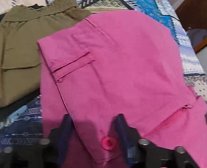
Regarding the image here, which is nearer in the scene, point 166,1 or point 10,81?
point 10,81

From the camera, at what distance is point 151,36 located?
0.595 ft

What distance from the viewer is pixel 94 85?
0.13m

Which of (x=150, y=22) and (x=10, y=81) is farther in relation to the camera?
(x=150, y=22)

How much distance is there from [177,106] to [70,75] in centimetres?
12.8

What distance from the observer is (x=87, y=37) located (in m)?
0.15

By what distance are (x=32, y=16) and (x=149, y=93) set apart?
24.8cm

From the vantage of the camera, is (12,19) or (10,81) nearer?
(10,81)

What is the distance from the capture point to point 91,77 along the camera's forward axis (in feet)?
0.43

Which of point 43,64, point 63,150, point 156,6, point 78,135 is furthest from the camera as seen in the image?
point 156,6

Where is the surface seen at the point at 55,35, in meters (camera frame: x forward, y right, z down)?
(0.149, -0.062, -0.064)

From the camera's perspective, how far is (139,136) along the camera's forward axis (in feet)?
0.27

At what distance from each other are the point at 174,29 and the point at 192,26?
75.23 inches

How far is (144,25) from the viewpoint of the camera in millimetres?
183

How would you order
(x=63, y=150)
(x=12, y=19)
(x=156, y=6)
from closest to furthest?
(x=63, y=150) → (x=12, y=19) → (x=156, y=6)

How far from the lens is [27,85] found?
0.15 meters

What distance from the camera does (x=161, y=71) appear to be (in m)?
0.17

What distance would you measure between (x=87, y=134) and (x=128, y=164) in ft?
0.16

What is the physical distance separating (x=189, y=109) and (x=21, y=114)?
0.735 ft

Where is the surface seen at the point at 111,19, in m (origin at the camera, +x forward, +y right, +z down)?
(0.168, 0.013, -0.094)

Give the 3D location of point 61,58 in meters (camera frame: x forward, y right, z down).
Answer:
(0.133, -0.047, -0.029)

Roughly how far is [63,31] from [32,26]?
88mm

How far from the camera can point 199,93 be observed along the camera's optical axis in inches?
11.78
